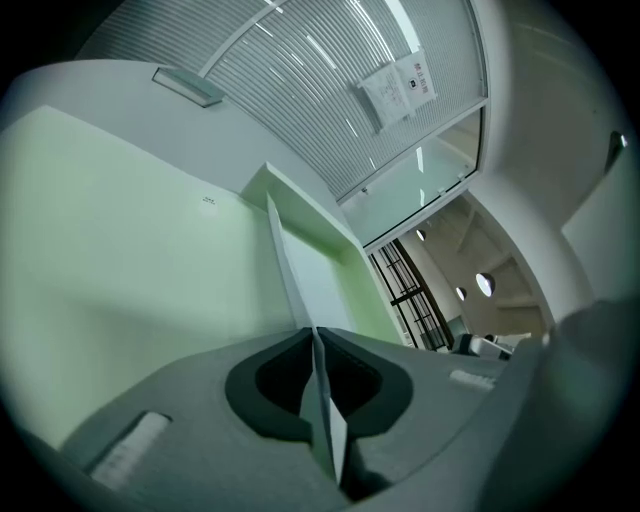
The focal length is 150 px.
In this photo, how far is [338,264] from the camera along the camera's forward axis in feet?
0.873

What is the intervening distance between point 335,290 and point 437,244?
5.900 meters

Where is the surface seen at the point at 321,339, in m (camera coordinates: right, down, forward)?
(0.003, 0.058, 0.096)

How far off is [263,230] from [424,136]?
52.45 inches

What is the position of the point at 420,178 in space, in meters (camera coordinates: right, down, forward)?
(1.069, -0.798, 1.300)

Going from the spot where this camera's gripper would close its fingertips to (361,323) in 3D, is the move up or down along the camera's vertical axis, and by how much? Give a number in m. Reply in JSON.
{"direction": "down", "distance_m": 0.050}

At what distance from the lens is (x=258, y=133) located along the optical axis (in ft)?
1.415

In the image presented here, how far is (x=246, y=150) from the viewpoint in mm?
284

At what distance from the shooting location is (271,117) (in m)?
0.560

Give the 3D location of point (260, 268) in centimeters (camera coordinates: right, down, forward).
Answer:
(-5.8, 1.4, 14.8)

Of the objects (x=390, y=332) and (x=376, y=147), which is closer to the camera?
(x=390, y=332)

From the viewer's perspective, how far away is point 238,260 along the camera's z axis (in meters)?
0.138

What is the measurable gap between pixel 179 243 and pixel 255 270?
0.076 m

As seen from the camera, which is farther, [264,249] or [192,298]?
[264,249]

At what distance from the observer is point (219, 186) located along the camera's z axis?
16.1 centimetres

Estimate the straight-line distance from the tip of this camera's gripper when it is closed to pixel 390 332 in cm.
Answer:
12.2

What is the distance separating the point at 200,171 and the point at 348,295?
0.277 m

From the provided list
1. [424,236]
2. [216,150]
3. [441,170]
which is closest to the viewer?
[216,150]

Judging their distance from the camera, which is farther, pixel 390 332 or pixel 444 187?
pixel 444 187

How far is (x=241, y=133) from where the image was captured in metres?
0.316

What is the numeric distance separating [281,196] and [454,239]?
541.8cm

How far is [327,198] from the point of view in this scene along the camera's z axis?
63.6 centimetres

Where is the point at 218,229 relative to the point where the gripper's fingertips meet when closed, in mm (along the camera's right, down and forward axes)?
(-109, -79, 27)

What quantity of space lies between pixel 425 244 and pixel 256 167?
628.3 centimetres

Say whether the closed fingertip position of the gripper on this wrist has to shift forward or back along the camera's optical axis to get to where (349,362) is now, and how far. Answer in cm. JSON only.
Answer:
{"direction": "back", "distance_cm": 3.9}

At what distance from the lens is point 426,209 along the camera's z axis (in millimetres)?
1491

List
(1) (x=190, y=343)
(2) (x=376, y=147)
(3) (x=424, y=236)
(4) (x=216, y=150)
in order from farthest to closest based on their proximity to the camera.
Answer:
(3) (x=424, y=236)
(2) (x=376, y=147)
(4) (x=216, y=150)
(1) (x=190, y=343)
